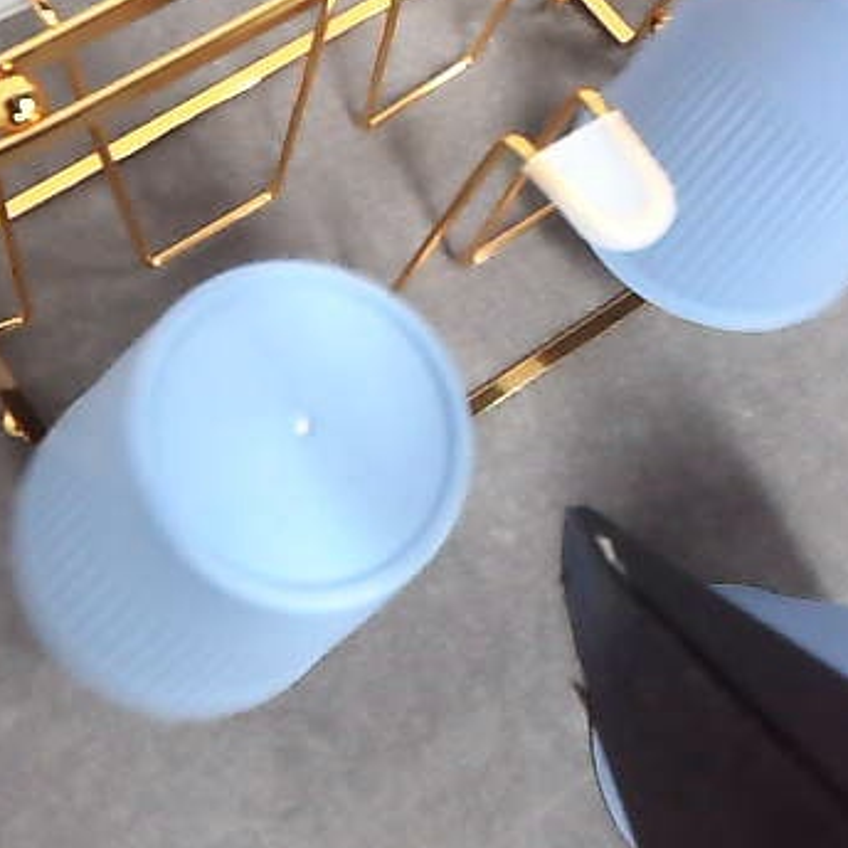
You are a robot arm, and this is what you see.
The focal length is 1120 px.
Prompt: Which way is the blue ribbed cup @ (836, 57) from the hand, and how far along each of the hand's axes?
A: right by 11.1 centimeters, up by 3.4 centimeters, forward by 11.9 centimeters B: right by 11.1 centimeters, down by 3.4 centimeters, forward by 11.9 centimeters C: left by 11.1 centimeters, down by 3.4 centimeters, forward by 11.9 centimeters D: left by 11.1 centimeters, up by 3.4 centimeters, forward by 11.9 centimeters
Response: A: right by 11.1 centimeters, up by 3.4 centimeters, forward by 11.9 centimeters

